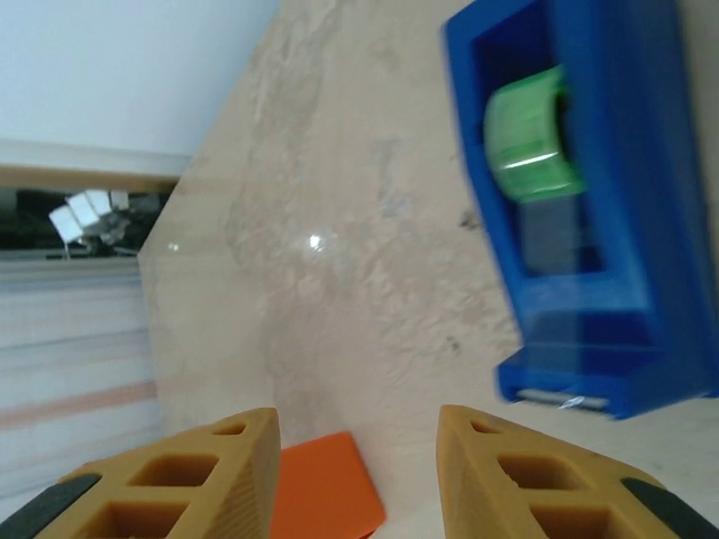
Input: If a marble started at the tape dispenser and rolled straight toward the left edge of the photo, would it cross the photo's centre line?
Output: Yes
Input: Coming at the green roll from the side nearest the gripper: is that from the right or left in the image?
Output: Left
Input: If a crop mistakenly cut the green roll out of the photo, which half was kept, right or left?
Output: Left
